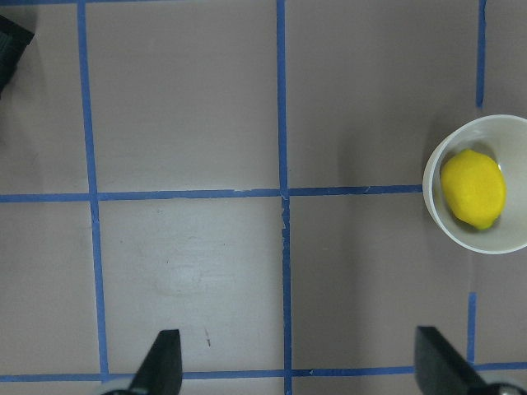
[request] In the gripper's camera frame: up or down to point at the bowl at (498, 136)?
[reply] The answer is up.
[request] What is the lateral distance, with direction, from the gripper tips to the bowl?
[reply] For the bowl: 0.255 meters right.
[request] How far forward until the jaws are level with the bowl?
[reply] 0.297 meters from the fingertips.
